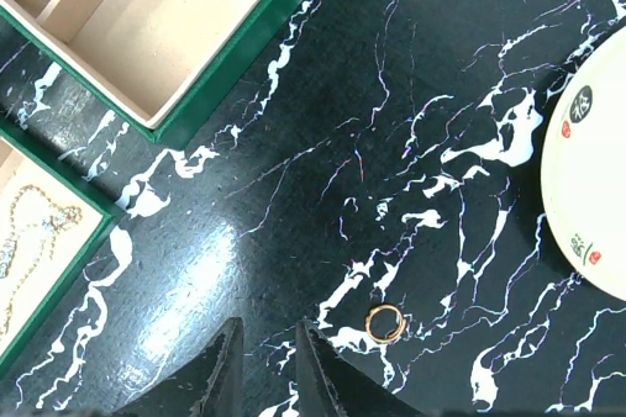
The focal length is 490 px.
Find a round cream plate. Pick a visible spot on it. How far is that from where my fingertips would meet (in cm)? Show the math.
Where the fingertips would meet: at (268, 329), depth ≈ 14.9 cm
Round cream plate: at (615, 174), depth ≈ 25.4 cm
Forward = object depth - fingertip depth = 25.4 - 14.9 = 10.5 cm
Right of the fingertips ≈ 18.3 cm
Down from the fingertips ≈ -6.8 cm
Total distance = √(forward² + right² + down²) = √(10.5² + 18.3² + (-6.8)²) = 22.2 cm
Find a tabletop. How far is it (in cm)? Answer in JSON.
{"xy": [208, 249], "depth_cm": 26.4}
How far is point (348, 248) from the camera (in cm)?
26.4
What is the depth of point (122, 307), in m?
0.27
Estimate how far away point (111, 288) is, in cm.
26.7
